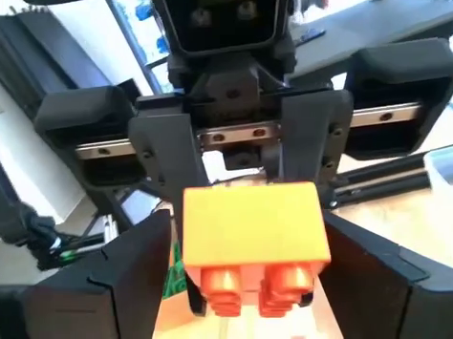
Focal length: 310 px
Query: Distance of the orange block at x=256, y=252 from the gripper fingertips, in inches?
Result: Something like 1.3 in.
